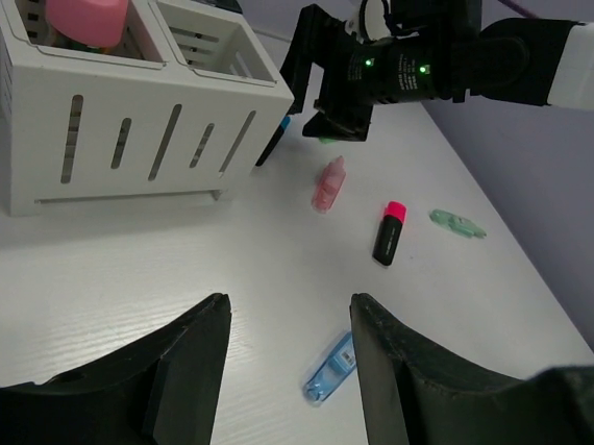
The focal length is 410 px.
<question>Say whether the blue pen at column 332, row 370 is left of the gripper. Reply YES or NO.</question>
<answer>NO</answer>
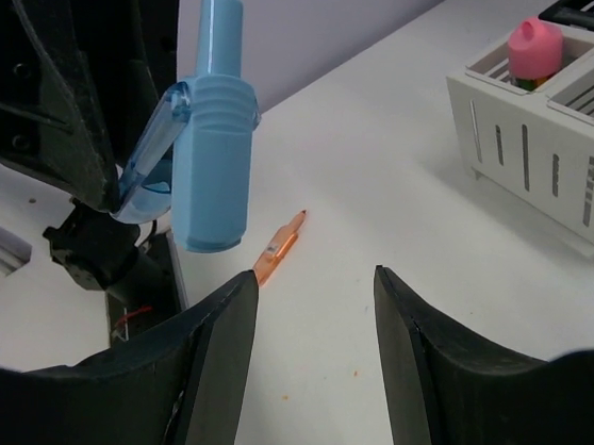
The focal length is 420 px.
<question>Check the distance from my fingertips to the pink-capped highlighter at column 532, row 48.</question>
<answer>About 12.0in</answer>
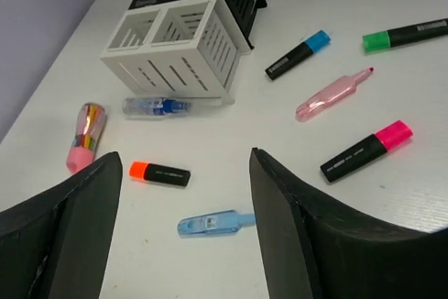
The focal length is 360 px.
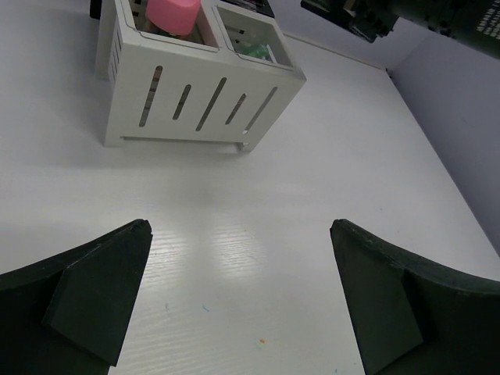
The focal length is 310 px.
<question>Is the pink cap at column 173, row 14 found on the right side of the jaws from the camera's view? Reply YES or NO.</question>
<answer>NO</answer>
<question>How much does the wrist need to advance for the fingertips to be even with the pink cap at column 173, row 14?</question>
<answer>About 7.8in</answer>
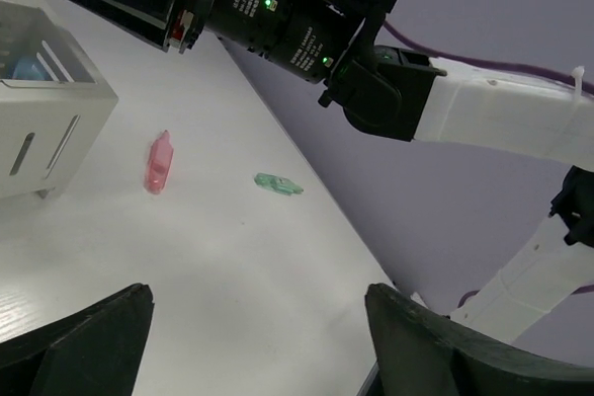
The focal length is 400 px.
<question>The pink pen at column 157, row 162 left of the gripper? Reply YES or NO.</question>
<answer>YES</answer>
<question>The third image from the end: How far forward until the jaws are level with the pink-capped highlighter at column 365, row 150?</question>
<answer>About 5.8in</answer>
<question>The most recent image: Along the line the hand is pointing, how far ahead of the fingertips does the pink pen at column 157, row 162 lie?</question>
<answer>About 11.9in</answer>
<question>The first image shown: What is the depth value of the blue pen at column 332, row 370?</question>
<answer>About 13.7in</answer>
